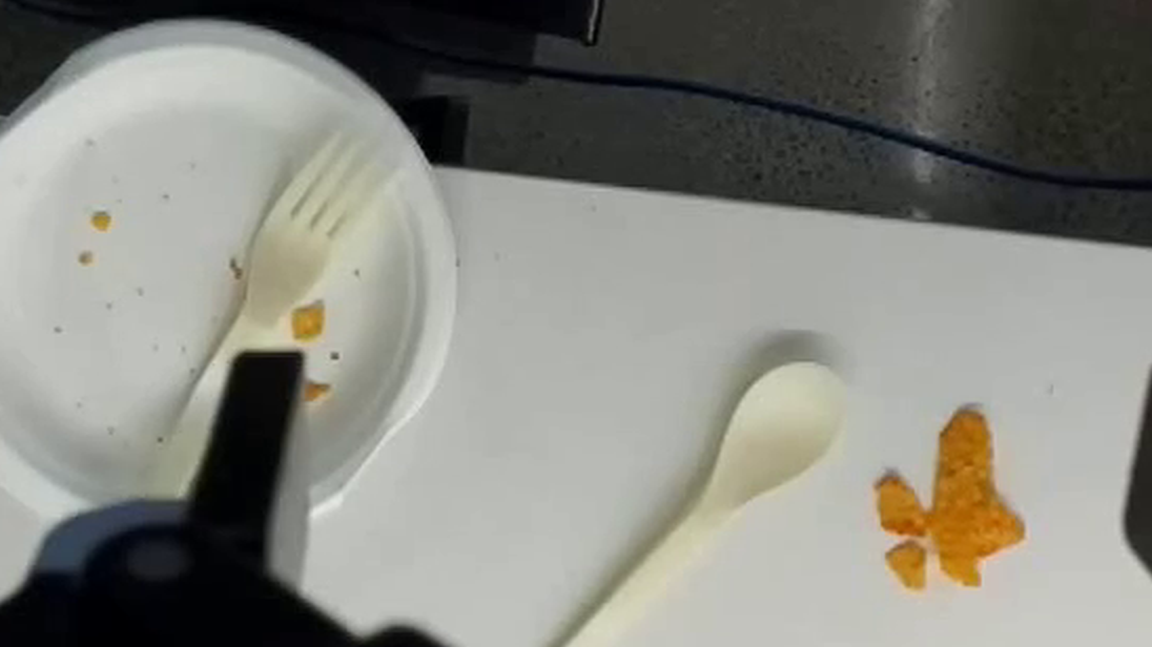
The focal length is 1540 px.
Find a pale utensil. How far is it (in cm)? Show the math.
Position in the image: (343, 179)
Endpoints: (160, 449), (363, 145)
Span in the image = √((363 − 160)² + (449 − 145)²) = 366 px
True span ≈ 10.6 cm
Distance = focal length × true span / span in the image = 1540 × 10.6 / 366 = 44.6 cm
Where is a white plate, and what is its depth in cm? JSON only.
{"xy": [72, 311], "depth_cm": 44.1}
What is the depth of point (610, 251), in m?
0.479
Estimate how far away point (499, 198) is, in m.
0.469
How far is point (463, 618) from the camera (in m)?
0.479
